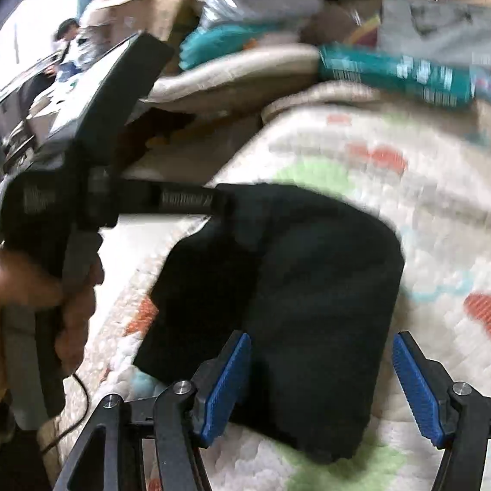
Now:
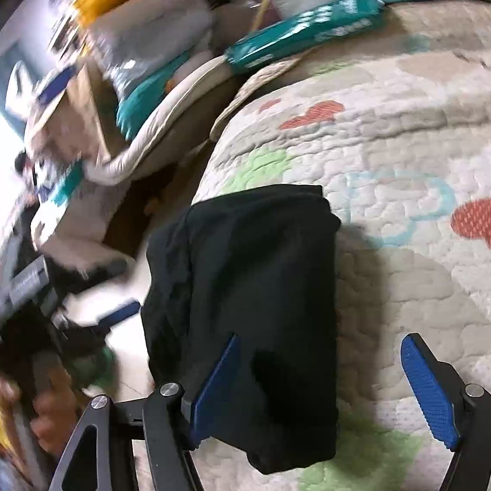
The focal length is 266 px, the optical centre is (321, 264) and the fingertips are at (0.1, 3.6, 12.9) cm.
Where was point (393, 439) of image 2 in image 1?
[385, 453]
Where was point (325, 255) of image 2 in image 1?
[391, 289]
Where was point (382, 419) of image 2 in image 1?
[382, 435]
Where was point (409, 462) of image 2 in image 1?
[394, 475]
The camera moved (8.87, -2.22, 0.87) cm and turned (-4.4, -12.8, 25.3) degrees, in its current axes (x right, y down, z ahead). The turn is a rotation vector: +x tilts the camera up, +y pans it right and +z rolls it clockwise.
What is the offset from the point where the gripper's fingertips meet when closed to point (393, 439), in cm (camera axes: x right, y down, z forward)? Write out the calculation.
In image 1: (385, 453)
Lens distortion: too large to triangulate
Depth: about 13.6 cm
Right of the camera: about 4.5 cm
Down from the camera: about 10.9 cm
Offset = (right, down, depth) - fingertips = (4.5, 10.9, 13.6) - (0.1, 3.6, 12.9) = (4.4, 7.3, 0.7) cm
Between the fingers? no
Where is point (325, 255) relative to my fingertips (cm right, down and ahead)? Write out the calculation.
In image 1: (391, 289)
Lens distortion: small
Without the rotation = (391, 289) rotated by (4.4, 12.8, -25.3) degrees = (458, 221)
Parallax in x = 458 - 325 = 133 px
Pixels from centre = 458 - 321 = 137 px
Depth = (focal length * move right - pixels from centre * move ahead) / parallax = (266 * 8.87 - 137 * 0.87) / 133 = (2359.42 - 119.19) / 133 = 2240.23 / 133 = 16.8 cm
Right of the camera = (x - centre x) * depth / focal length = (325 - 321) * 16.8 / 266 = 0.3 cm
Down from the camera = (y - centre y) * depth / focal length = (255 - 264) * 16.8 / 266 = -0.6 cm
Offset = (right, down, depth) - fingertips = (0.3, -0.6, 16.8) - (0.1, 3.6, 12.9) = (0.2, -4.2, 3.9) cm
Between the fingers? no
